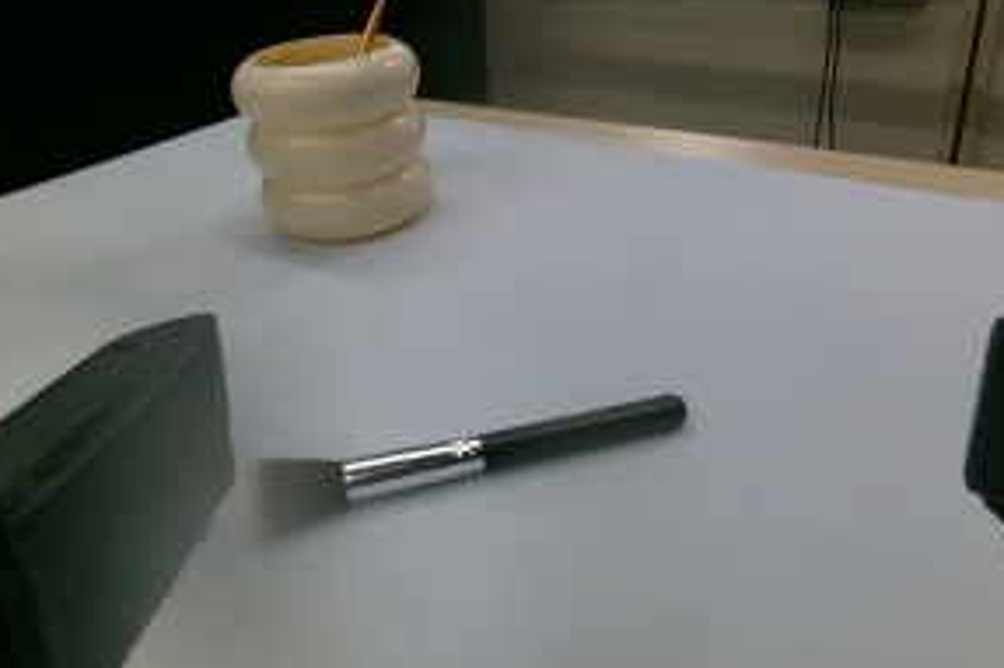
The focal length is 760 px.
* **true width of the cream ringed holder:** 93 mm
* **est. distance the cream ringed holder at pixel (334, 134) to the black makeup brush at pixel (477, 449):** 215 mm
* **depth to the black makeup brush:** 252 mm
